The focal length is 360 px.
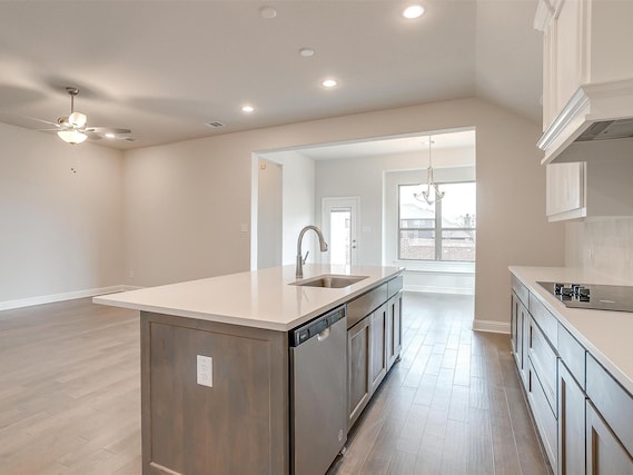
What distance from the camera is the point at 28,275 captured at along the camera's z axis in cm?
559

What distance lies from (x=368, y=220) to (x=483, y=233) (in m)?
3.70

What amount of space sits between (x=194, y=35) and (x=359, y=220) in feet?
18.5

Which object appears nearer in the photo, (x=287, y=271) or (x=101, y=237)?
(x=287, y=271)

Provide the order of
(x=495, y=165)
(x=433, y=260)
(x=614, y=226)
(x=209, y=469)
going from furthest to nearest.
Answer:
(x=433, y=260), (x=495, y=165), (x=614, y=226), (x=209, y=469)

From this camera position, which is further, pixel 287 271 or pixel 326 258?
pixel 326 258

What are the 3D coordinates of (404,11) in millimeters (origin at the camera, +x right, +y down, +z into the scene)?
(664, -1714, 2744)

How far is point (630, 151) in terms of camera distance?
195 cm

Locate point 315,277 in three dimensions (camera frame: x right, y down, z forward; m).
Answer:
(-0.01, 0.30, 2.69)

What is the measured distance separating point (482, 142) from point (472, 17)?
6.08 ft

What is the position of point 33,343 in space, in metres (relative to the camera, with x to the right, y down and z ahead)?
(-3.03, 1.13, 3.71)

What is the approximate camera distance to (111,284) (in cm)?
700

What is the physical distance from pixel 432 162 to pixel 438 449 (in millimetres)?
6268

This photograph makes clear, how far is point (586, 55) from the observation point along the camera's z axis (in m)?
1.34

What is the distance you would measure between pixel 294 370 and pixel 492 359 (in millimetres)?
2732

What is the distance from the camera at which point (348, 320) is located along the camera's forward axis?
6.44 ft

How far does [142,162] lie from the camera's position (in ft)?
22.7

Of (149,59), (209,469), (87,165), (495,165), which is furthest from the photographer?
(87,165)

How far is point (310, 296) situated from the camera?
73.1 inches

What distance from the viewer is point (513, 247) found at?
431 centimetres

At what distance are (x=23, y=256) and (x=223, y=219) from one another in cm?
318

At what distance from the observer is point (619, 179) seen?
216 cm

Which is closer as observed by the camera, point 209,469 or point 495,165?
point 209,469
